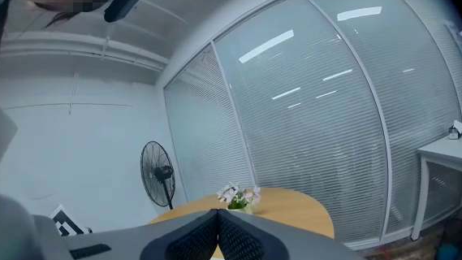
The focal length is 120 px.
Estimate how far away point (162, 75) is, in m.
1.771
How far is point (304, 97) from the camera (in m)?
0.743
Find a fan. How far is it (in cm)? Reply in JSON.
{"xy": [157, 172], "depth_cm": 132.0}
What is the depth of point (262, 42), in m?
0.848
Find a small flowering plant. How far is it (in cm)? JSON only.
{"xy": [238, 200], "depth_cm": 48.6}
